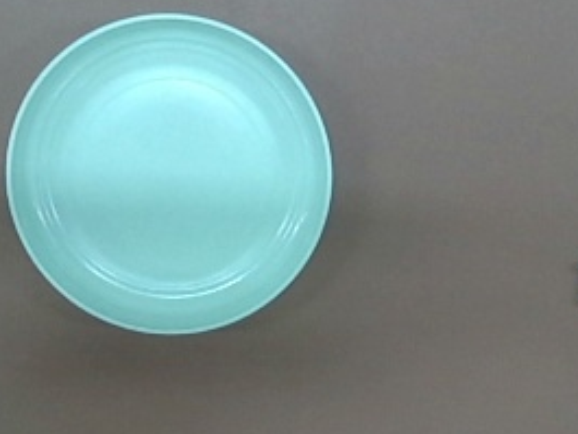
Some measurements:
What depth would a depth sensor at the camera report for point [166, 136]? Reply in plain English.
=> The z-distance from the camera to point [166, 136] is 52.9 centimeters.
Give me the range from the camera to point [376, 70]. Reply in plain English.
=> By my estimate, point [376, 70] is 54.1 centimeters from the camera.
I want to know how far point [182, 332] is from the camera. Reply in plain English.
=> Looking through the camera, point [182, 332] is about 53.5 centimeters away.
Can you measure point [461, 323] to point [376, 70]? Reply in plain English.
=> A straight line from point [461, 323] to point [376, 70] would be 18.2 centimeters long.
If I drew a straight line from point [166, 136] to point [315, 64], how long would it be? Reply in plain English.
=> Point [166, 136] and point [315, 64] are 10.4 centimeters apart.
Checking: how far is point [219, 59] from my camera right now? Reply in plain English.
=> In camera coordinates, point [219, 59] has a depth of 52.0 centimeters.
